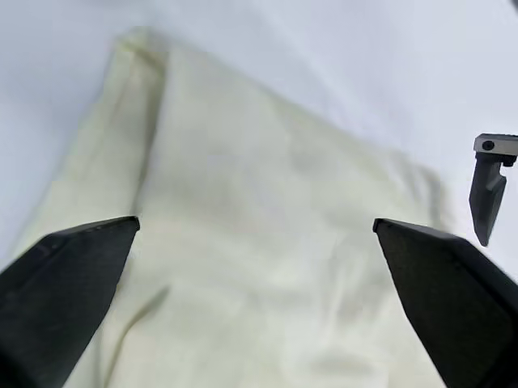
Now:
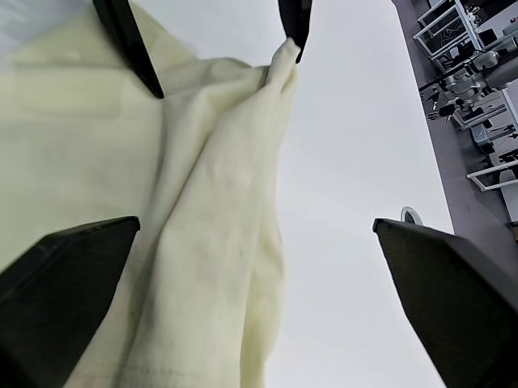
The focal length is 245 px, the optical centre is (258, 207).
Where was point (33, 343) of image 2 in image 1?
on the gripper
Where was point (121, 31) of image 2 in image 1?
moved
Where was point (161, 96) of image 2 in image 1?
moved
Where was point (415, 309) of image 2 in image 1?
on the gripper
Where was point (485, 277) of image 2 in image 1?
on the gripper
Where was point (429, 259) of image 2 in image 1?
on the gripper
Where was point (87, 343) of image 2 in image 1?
on the gripper
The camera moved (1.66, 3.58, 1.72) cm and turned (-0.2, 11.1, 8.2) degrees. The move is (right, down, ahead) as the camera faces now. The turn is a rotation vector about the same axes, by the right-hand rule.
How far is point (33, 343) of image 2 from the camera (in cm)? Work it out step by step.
Match in image 1: it moves with the camera, so can't triangulate
Estimated depth ≈ 5.0 cm
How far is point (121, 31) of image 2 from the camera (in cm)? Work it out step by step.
Match in image 1: it moved, so can't triangulate
Estimated depth ≈ 12.1 cm
